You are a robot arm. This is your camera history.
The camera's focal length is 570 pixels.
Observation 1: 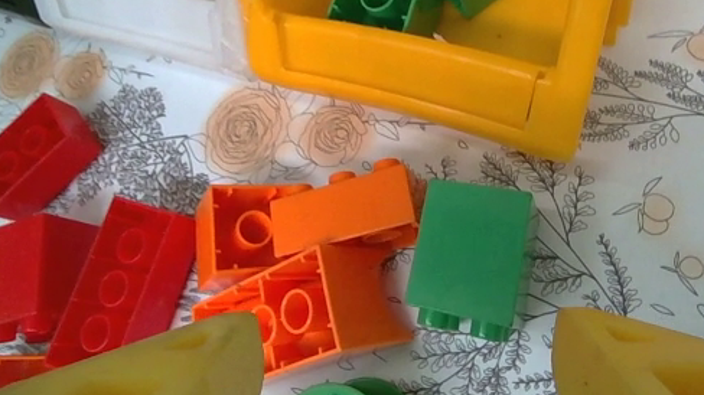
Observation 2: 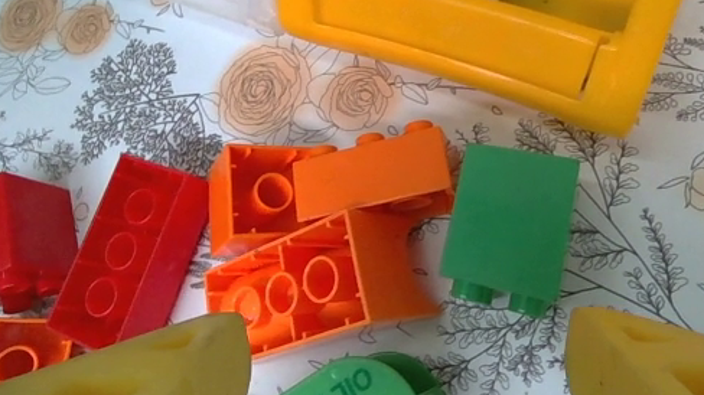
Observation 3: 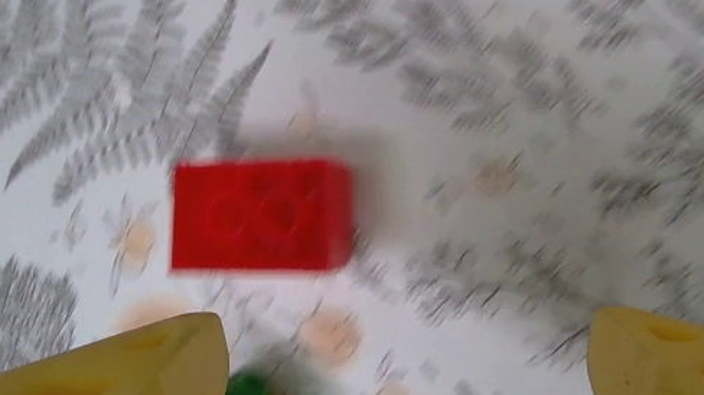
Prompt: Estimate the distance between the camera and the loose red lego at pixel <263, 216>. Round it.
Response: The depth is 16 centimeters.

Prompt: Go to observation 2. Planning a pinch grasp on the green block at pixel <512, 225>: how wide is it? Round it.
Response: The green block at pixel <512, 225>: about 3 centimeters.

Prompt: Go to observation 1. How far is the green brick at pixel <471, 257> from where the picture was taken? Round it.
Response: Looks like 16 centimeters.

